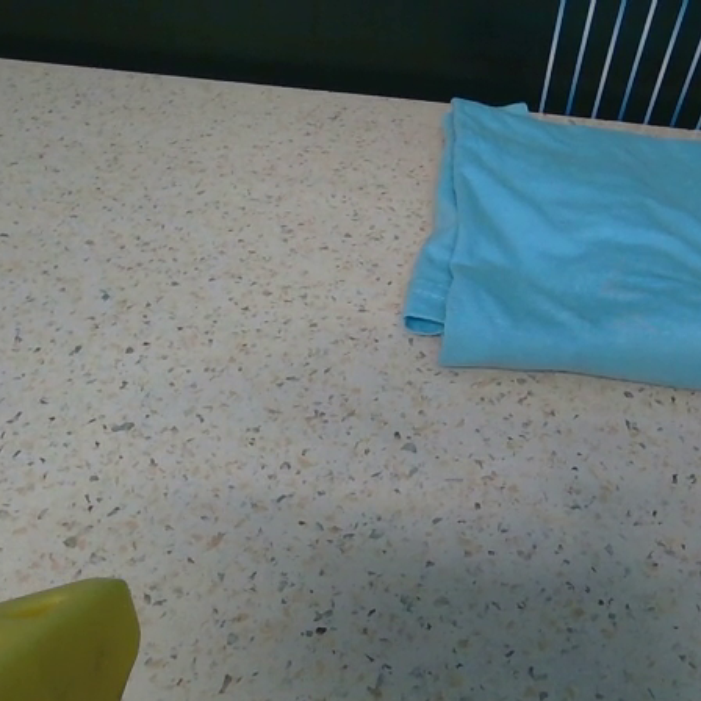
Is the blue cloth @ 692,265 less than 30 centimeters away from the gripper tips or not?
Yep.

